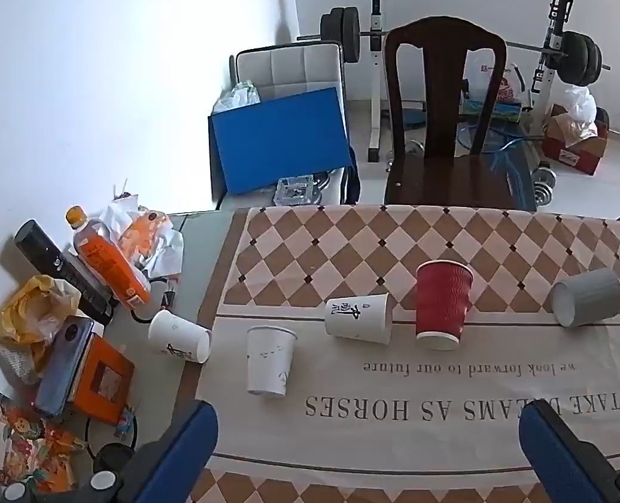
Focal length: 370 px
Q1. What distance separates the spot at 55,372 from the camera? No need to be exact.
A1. about 17 in

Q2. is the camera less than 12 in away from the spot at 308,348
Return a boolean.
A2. false

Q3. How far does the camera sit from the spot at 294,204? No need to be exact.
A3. about 46 in

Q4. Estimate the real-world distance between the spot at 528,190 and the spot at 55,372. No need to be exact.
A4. about 74 in

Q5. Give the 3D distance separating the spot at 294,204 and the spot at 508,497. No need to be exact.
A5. about 40 in

